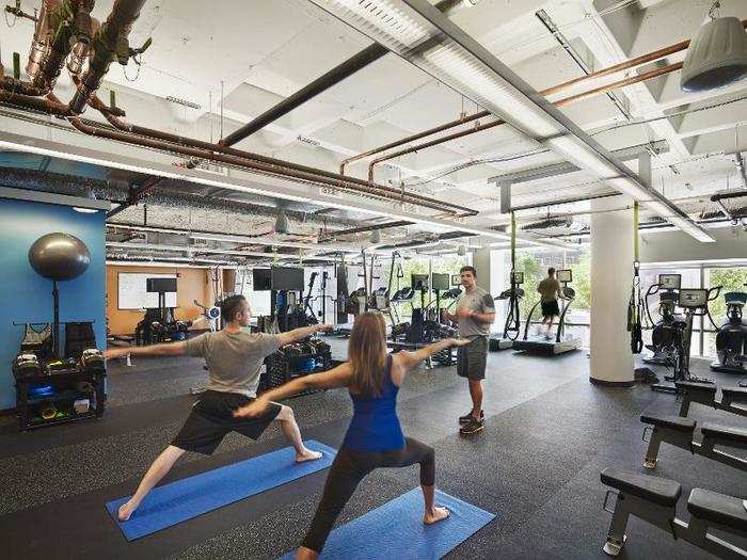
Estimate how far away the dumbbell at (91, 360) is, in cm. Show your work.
Opposite edges: (81, 359), (104, 359)
Actual size ≈ 28.8 cm
Size in the image = 104 − 81 = 23 px
Focal length ≈ 400 px
Depth = focal length × actual size / size in the image = 400 × 28.8 / 23 = 500.9 cm
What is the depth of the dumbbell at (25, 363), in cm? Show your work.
Opposite edges: (13, 366), (41, 366)
Actual size ≈ 31.2 cm
Size in the image = 41 − 13 = 28 px
Depth = focal length × actual size / size in the image = 400 × 31.2 / 28 = 445.7 cm
